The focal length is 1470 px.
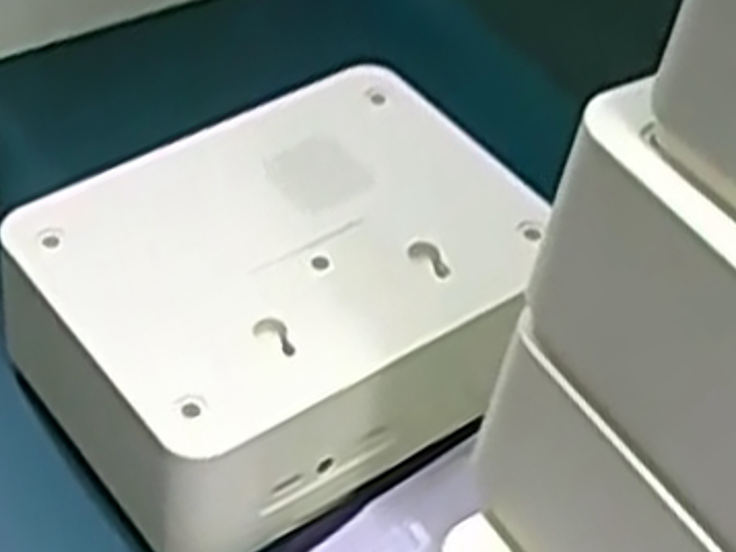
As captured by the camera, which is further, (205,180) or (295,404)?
(205,180)

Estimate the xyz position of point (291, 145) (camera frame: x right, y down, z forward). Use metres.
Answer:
(-0.022, -0.039, 0.433)

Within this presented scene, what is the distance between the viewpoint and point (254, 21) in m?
0.602

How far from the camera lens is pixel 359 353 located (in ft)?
1.243

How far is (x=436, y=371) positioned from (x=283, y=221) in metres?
0.060

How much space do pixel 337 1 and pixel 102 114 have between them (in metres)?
0.114

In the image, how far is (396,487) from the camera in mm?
417

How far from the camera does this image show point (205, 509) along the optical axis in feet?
1.213

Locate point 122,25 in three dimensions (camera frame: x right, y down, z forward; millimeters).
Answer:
(-95, -97, 562)

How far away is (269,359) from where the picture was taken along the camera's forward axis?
382 mm

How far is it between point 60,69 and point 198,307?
0.672 feet

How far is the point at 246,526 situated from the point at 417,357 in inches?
2.50

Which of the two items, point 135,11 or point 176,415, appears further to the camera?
point 135,11

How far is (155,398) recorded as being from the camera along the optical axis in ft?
1.191

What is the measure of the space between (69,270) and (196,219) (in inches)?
1.54

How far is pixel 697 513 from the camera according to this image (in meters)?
0.286

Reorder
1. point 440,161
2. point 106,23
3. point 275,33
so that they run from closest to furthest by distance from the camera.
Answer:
point 440,161
point 106,23
point 275,33

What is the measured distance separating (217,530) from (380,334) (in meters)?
0.066

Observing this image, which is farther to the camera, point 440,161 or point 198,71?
point 198,71

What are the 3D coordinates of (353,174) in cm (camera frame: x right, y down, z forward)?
(-0.4, -2.9, 42.5)

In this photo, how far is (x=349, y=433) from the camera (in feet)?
1.281

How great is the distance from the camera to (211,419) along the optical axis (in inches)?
14.36

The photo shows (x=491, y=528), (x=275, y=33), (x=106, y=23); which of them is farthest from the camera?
(x=275, y=33)
